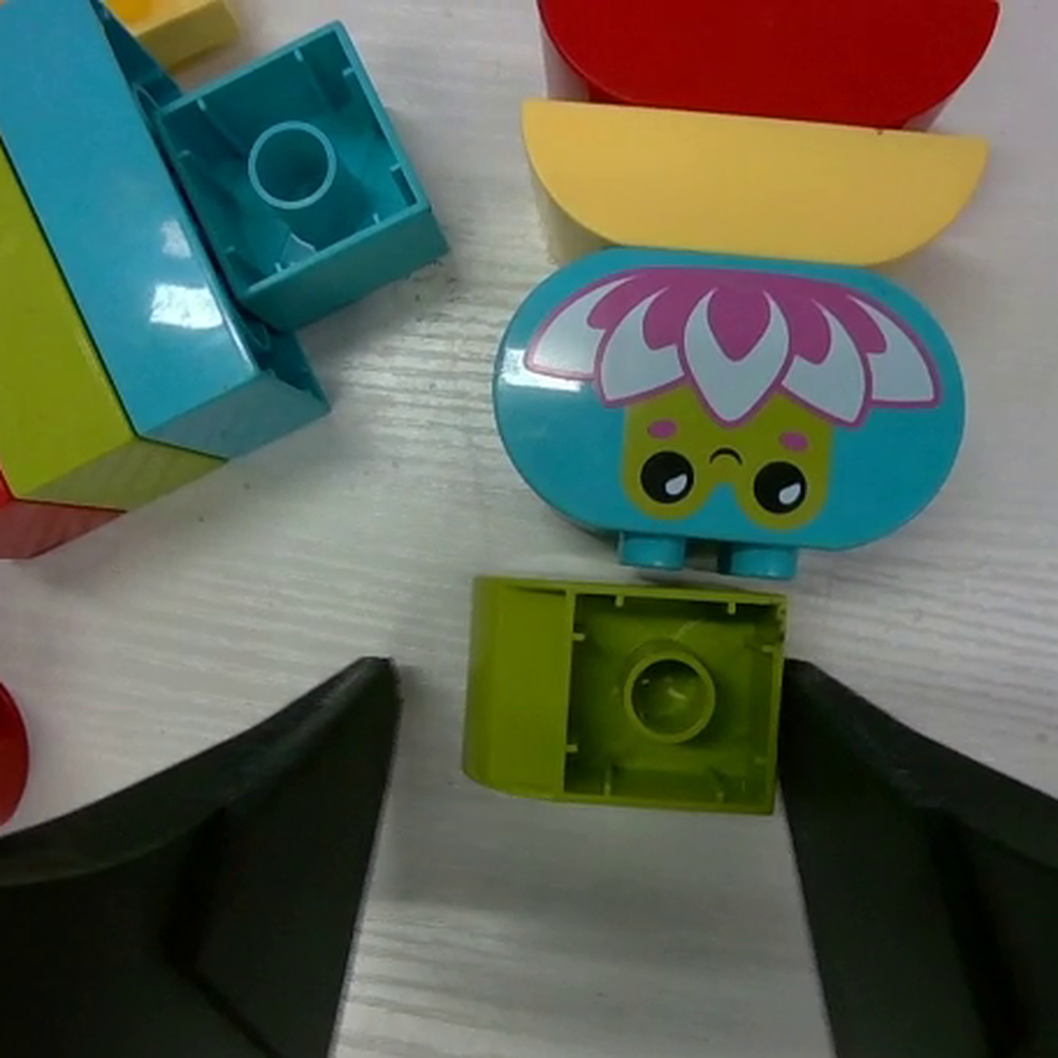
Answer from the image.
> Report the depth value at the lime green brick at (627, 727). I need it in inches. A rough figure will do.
5 inches
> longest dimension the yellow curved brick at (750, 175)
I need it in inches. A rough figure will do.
2 inches
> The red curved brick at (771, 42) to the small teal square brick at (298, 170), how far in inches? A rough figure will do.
3 inches
